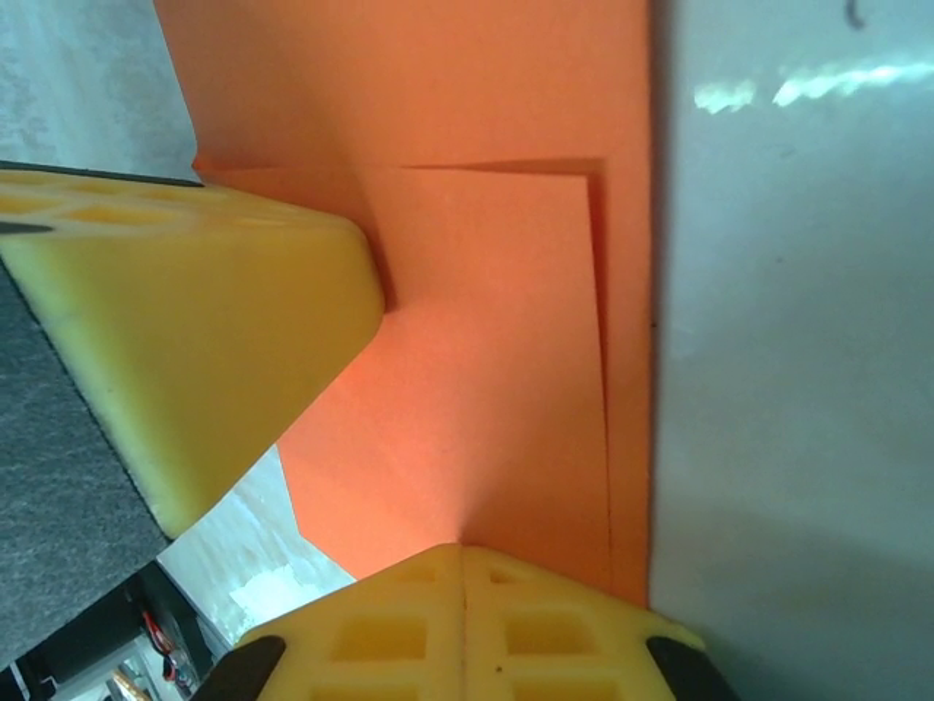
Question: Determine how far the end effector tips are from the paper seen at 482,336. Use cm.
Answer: 4.3 cm, roughly.

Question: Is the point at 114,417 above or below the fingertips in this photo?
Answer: In the photo, the point at 114,417 is above the fingertips.

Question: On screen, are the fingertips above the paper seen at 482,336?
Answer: No.

